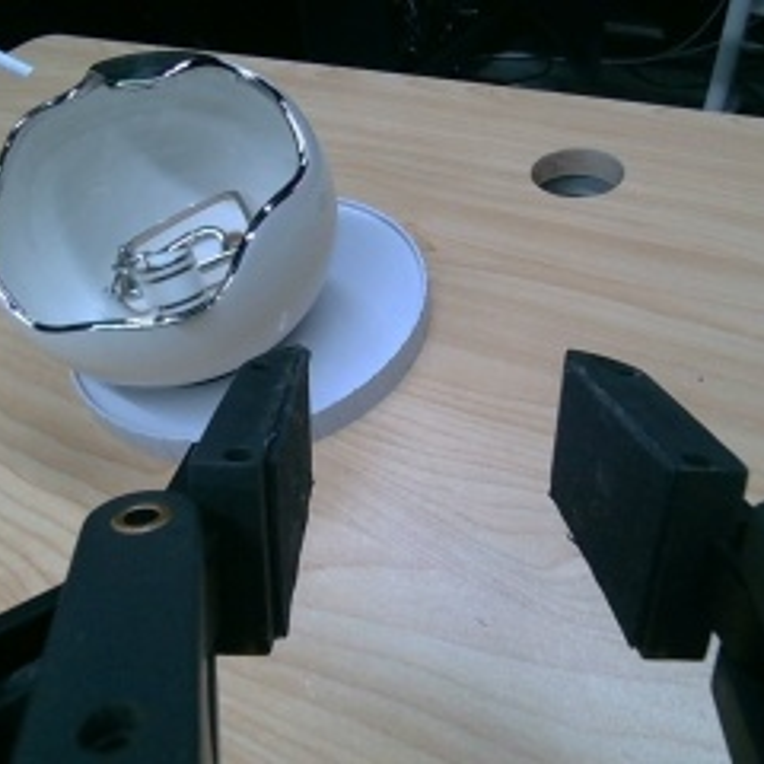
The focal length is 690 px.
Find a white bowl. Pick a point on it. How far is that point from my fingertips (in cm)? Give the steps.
Where the fingertips would meet: pixel (432, 422), depth ≈ 11.2 cm
White bowl: pixel (151, 230), depth ≈ 31.8 cm
Forward = object depth − fingertip depth = 31.8 − 11.2 = 20.6 cm
Right of the fingertips ≈ -11.3 cm
Down from the fingertips ≈ -7.6 cm
Distance = √(forward² + right² + down²) = √(20.6² + (-11.3)² + (-7.6)²) = 24.7 cm
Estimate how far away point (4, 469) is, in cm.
29.0
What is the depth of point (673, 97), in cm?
163.7
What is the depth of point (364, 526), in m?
0.25
